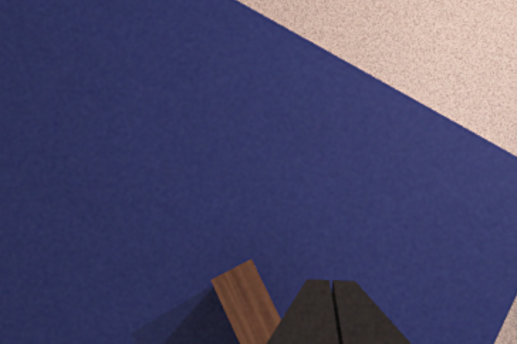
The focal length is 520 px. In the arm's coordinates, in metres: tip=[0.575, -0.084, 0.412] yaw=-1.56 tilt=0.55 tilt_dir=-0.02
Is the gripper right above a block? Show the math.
Block: at (247, 307)
Where the gripper would land: (287, 298)
Error right in the picture ~ -0.031 m
Error up in the picture ~ -0.009 m
Picture right, in the arm's axes = (cos(yaw), sin(yaw)) = (cos(-1.56), sin(-1.56)) = (0.011, -1.000)
Picture up, in the arm's axes = (-sin(yaw), cos(yaw)) = (1.000, 0.011)
Move = error right * picture right + error up * picture up = -0.031 * (0.011, -1.000) + (-0.009) * (1.000, 0.011) = (-0.009, 0.031) m
Goal = tip + move = (0.575, -0.084) + (-0.009, 0.031) = (0.566, -0.053) m
Distance to move = sqrt((-0.009)**2 + 0.031**2) = 0.032 m
Lined up (within 0.02 m)? 0.032 >= 0.02, so no
